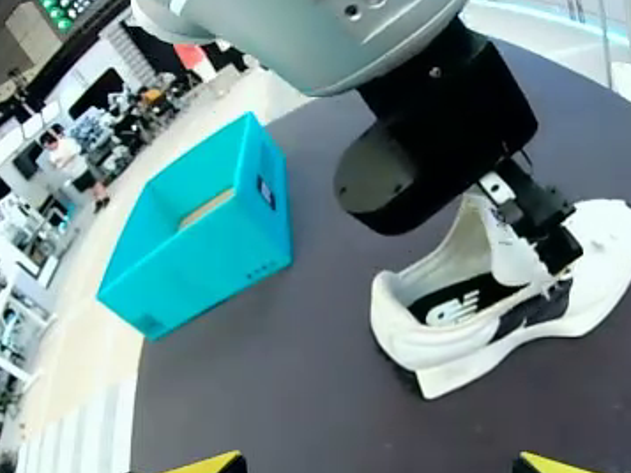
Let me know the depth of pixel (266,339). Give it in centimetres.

46.4 cm.

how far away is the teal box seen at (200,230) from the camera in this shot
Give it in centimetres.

48.3 cm.

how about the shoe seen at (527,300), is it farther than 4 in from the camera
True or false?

True.

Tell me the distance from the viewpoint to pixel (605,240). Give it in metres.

0.251 m.

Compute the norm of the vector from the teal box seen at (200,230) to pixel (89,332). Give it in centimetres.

306.8 cm.

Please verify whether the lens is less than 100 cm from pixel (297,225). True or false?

True.

